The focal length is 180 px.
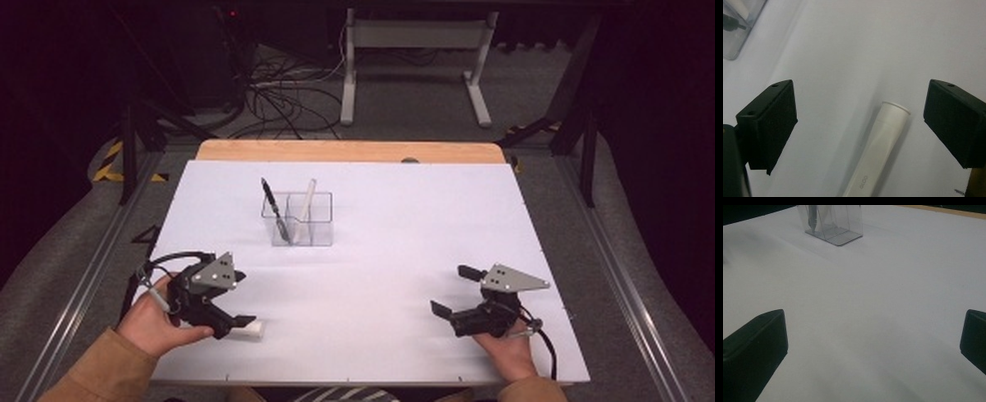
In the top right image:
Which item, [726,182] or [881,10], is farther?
[881,10]

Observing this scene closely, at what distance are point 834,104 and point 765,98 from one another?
9.7cm

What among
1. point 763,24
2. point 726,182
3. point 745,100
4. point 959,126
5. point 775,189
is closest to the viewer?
point 726,182

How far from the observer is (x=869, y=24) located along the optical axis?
194 millimetres

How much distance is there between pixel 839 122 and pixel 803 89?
50 mm

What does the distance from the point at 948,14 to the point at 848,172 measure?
7.49 inches

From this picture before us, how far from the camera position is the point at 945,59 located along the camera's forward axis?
0.593 ft

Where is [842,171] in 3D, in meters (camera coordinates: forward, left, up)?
(0.160, 0.010, -0.066)

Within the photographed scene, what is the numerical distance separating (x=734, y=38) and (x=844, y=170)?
0.175 m

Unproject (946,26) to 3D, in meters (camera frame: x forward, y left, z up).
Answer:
(0.189, -0.095, 0.075)

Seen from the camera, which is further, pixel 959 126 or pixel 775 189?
pixel 775 189

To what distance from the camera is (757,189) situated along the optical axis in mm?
159

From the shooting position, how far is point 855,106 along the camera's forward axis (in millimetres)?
173

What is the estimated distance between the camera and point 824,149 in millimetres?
165

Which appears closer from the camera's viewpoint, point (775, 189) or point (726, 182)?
point (726, 182)

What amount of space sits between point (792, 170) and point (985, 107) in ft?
0.504

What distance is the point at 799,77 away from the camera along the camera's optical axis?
18.3 centimetres

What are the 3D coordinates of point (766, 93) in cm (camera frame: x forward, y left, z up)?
(8.6, 4.3, 0.3)

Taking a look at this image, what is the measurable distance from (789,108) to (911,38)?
14.8cm

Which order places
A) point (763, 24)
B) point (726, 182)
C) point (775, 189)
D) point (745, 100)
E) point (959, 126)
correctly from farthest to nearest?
1. point (763, 24)
2. point (745, 100)
3. point (775, 189)
4. point (959, 126)
5. point (726, 182)

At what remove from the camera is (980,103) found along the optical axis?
0.256 feet

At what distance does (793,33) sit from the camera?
0.642 ft

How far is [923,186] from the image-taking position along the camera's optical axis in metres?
0.154
